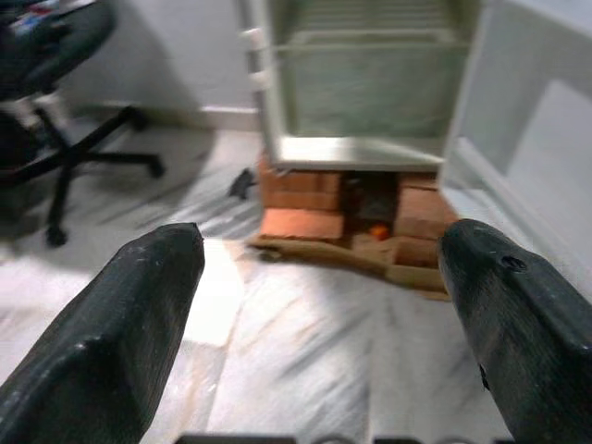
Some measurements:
The distance from the bricks at (311, 224) to the spot at (311, 359) is 32.2 centimeters.
The distance from the spot at (514, 103) to the spot at (101, 37) is 95.4 centimeters.
The distance from the spot at (492, 283) to the spot at (21, 285) is 119.7 centimeters.
The distance from the spot at (18, 14) to the spot at (150, 255) is 106.4 centimeters.
The camera sees the bricks at (311, 224) at a depth of 95.0 centimeters.
